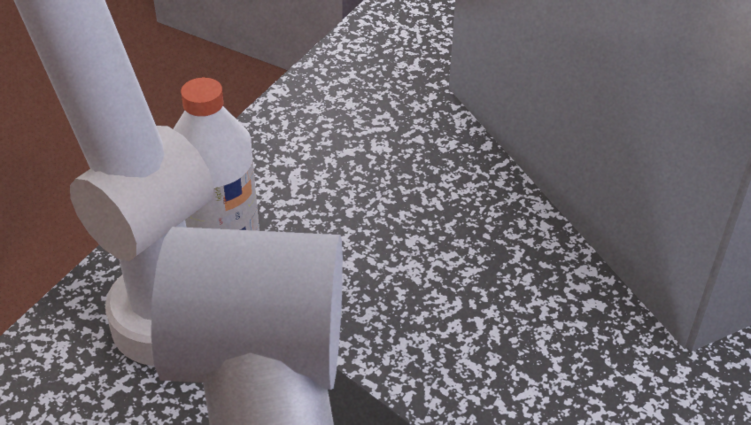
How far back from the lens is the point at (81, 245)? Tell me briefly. Close to 209.3 centimetres.
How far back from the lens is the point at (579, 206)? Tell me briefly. Close to 90.7 centimetres.
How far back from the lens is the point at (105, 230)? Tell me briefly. Close to 72.9 centimetres.
